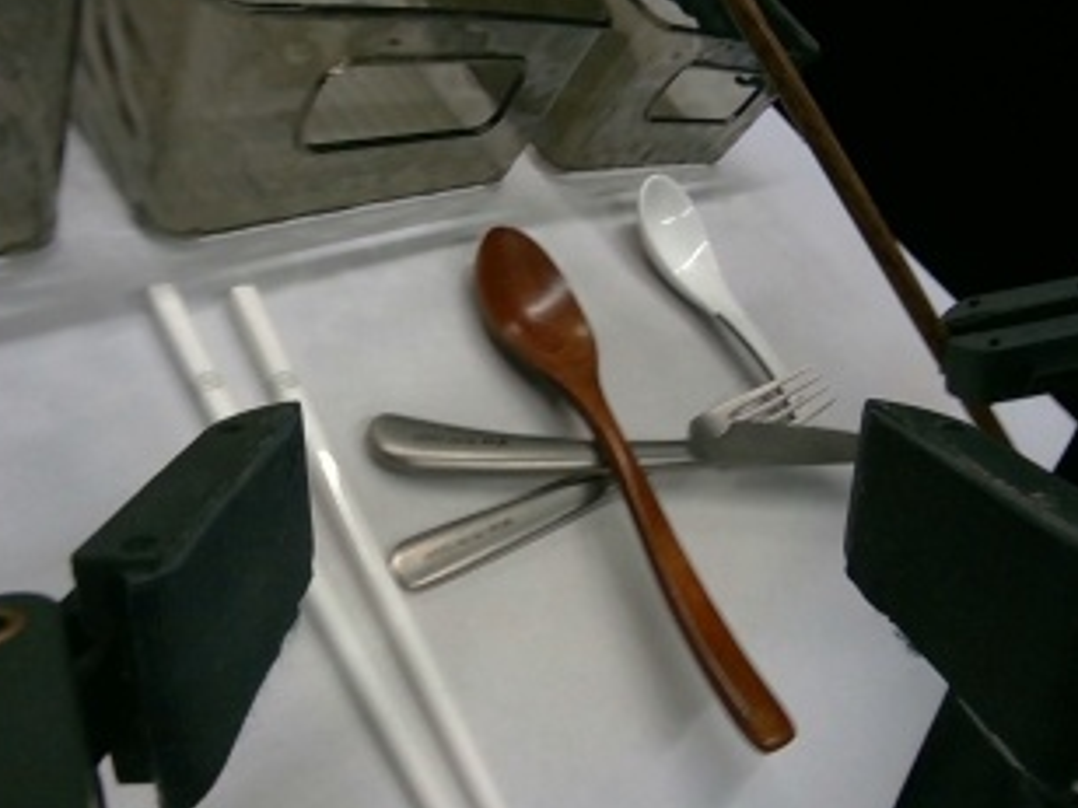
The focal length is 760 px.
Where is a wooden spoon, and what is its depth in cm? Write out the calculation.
Position in the image: (530, 306)
Edges: (487, 233), (772, 746)
Size in pixels = sqrt((772 - 487)^2 + (746 - 233)^2) = 587 px
True size ≈ 17.8 cm
Distance from the camera = focal length * true size / size in pixels = 760 * 17.8 / 587 = 23.0 cm
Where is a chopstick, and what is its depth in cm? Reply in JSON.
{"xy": [204, 379], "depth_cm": 19.2}
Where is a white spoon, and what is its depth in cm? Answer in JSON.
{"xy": [677, 243], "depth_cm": 33.2}
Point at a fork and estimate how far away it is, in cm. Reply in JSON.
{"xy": [467, 540], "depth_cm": 20.5}
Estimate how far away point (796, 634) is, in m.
0.25
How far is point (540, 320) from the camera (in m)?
0.25
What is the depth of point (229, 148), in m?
0.19
